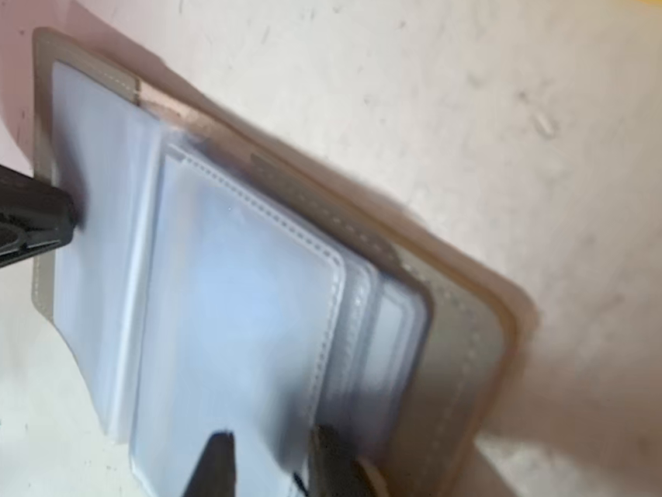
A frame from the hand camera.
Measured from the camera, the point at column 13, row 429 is 26.8 centimeters away.
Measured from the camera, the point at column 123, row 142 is 13.6 centimeters away.
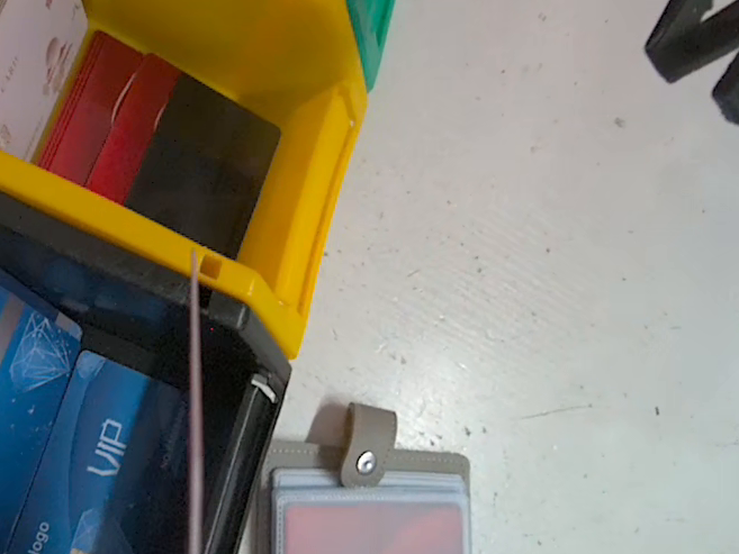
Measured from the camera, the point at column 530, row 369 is 40.6 centimeters away.
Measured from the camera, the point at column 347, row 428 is 34.2 centimeters away.
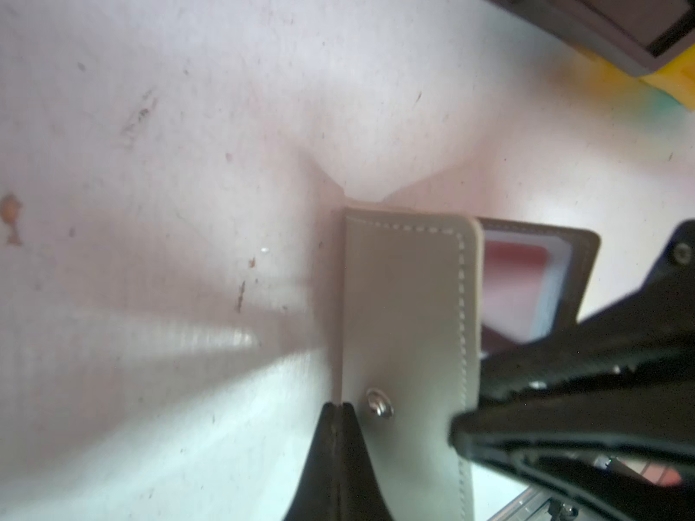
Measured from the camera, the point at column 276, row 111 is 8.4 centimeters away.
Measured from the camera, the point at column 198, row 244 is 8.3 centimeters away.
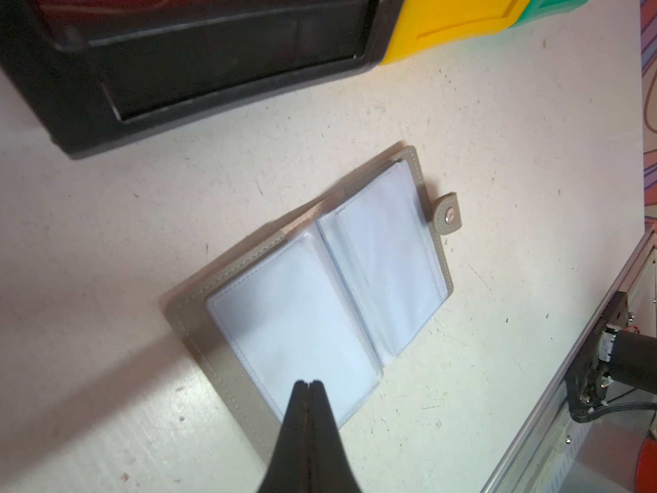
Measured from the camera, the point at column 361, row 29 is 10.1 centimeters away.
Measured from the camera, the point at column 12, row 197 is 7.7 centimeters away.
